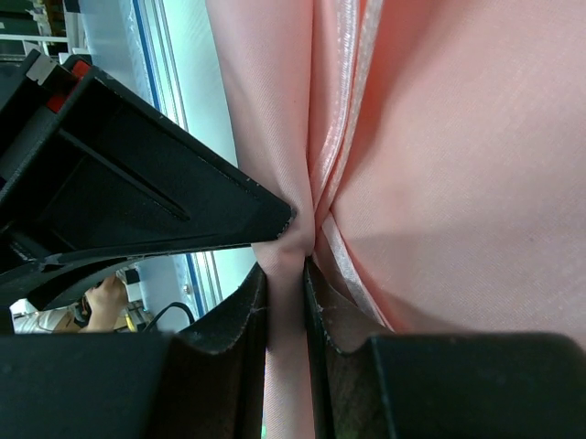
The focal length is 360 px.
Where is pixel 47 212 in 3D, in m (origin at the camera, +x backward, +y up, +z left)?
(-0.124, 0.003, 0.085)

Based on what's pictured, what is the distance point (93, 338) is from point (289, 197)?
0.10 m

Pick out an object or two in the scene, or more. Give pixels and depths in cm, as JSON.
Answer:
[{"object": "napkin", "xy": [458, 165], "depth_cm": 8.5}]

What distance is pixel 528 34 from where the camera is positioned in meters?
0.07

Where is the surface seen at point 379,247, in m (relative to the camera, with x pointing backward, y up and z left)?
(-0.113, -0.009, -0.028)

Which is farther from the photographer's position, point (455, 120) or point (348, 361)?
point (455, 120)

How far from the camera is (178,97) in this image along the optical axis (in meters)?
0.27

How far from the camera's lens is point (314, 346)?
0.347ft

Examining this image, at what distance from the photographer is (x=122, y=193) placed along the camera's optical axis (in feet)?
0.40

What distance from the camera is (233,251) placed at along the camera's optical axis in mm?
235

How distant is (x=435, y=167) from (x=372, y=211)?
27mm

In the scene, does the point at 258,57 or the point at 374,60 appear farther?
the point at 258,57

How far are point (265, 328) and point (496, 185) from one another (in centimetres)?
8.2

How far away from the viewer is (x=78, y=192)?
0.12m

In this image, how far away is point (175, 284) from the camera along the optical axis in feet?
1.39

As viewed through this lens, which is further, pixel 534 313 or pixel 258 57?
pixel 258 57

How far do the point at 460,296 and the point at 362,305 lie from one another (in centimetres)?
3.9

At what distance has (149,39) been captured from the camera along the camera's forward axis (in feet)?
1.00
